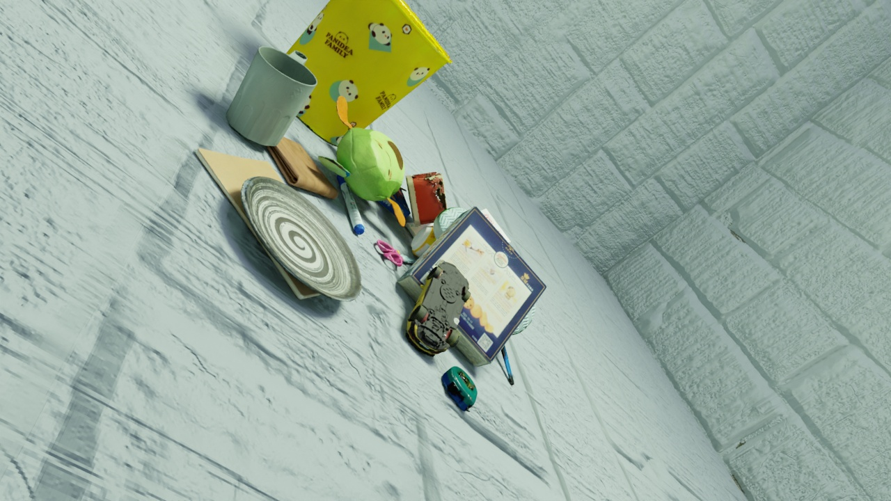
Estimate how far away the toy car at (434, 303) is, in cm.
88.7
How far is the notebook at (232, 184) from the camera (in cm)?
75.9
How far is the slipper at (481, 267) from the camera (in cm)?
107.4
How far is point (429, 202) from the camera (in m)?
1.115
